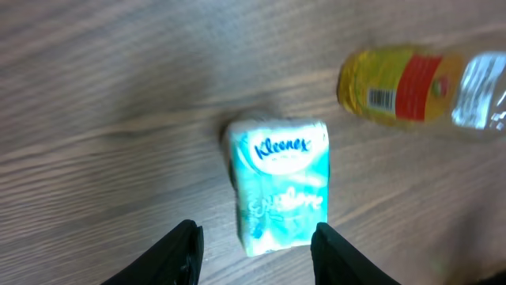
Input: Find the left/right offset of the bottle at pixel [428, 88] relative to the tips of the gripper. (Unit: cm) Say it as you would aloud.
Output: Right by eleven centimetres.
Input: The Kleenex tissue pack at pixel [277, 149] is to the right of the end effector, true? (Y/N)
Output: Y.
Input: How much approach distance remains between the fingertips and the Kleenex tissue pack, in cm? Say it as you would aloud.
Output: Four centimetres.
